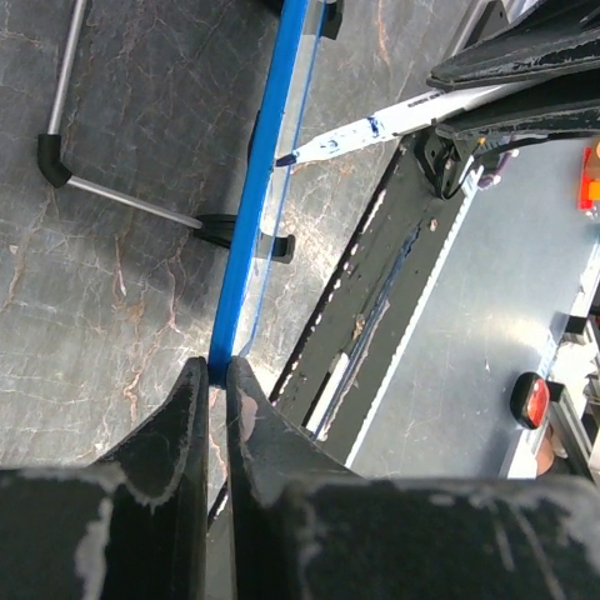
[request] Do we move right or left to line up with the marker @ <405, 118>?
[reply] right
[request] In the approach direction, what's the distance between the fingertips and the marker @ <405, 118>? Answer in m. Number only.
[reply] 0.070
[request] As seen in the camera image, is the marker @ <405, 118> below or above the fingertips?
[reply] above
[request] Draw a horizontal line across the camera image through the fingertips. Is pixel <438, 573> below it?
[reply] yes
